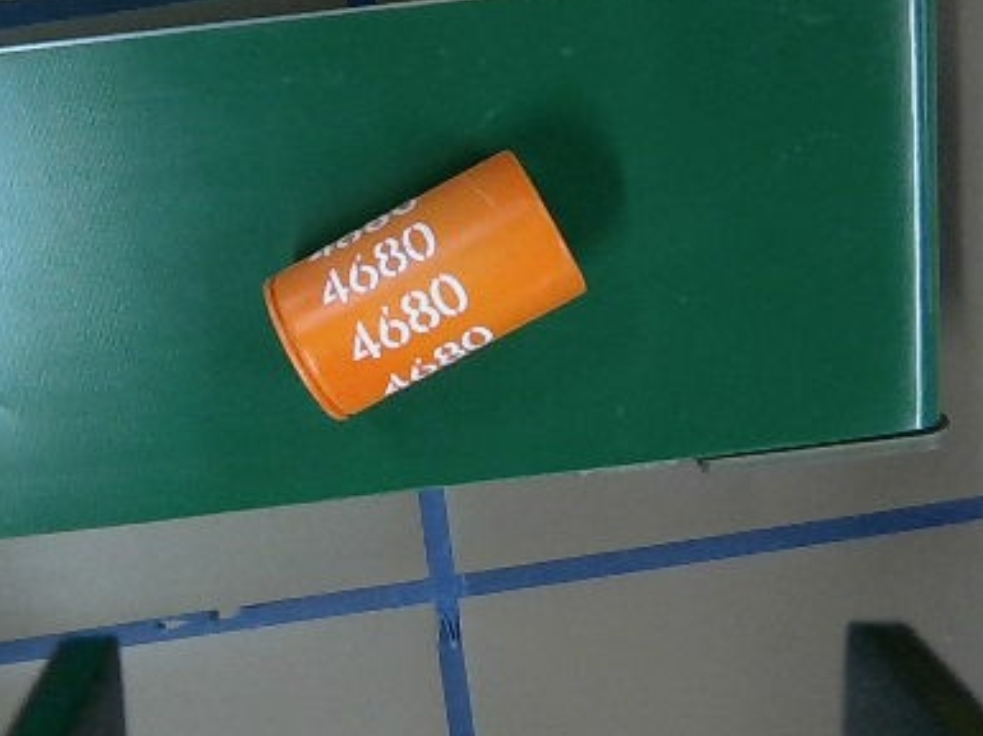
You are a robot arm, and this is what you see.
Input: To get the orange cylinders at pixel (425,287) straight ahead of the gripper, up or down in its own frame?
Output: Up.
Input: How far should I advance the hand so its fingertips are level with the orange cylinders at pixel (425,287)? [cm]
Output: About 17.2 centimeters.
